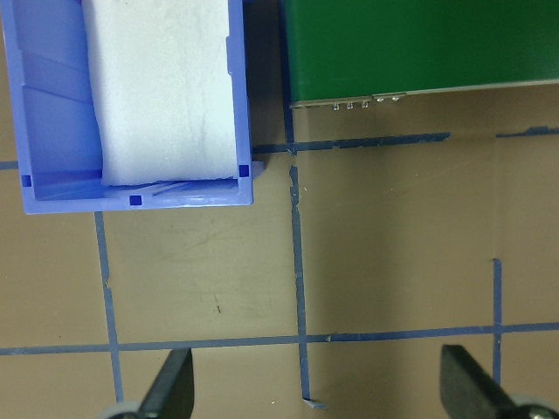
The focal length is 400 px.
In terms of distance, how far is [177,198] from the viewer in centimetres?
34.6

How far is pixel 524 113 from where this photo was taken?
46.4 cm

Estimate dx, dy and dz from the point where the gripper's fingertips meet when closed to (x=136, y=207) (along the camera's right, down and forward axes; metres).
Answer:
(-0.137, -0.061, 0.187)

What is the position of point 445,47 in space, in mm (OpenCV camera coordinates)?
(157, -158, 390)

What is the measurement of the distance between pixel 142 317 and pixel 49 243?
0.147 meters

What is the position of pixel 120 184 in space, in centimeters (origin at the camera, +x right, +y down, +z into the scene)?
(-18.1, -3.0, 45.6)

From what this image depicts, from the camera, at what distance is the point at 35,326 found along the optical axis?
1.696 feet

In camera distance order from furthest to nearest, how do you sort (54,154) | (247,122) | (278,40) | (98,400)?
(98,400)
(278,40)
(54,154)
(247,122)

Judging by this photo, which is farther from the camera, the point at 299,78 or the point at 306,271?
the point at 306,271

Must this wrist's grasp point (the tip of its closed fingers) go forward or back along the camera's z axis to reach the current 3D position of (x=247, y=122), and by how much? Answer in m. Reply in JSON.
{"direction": "forward", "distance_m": 0.178}

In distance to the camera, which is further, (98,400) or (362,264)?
(98,400)

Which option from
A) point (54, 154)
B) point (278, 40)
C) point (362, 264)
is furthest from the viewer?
point (362, 264)

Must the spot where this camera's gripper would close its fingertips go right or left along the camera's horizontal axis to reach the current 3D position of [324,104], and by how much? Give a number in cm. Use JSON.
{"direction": "right", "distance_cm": 3.0}

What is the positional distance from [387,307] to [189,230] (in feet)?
0.858

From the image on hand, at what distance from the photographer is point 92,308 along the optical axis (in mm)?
511

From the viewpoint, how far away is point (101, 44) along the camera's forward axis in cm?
43.7

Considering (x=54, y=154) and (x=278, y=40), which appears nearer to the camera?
(x=54, y=154)

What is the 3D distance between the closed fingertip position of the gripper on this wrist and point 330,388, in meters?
0.396

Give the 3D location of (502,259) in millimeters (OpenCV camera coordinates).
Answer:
(266, 59, 487)

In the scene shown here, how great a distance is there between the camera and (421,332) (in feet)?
1.649

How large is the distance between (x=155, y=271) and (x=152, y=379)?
5.66 inches

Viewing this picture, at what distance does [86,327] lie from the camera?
515 mm

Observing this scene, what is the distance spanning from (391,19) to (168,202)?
0.272 metres

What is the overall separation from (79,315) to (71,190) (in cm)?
19.5

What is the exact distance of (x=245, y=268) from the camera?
498 mm

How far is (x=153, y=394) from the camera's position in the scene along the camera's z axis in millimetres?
114

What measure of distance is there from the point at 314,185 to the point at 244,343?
0.714 ft
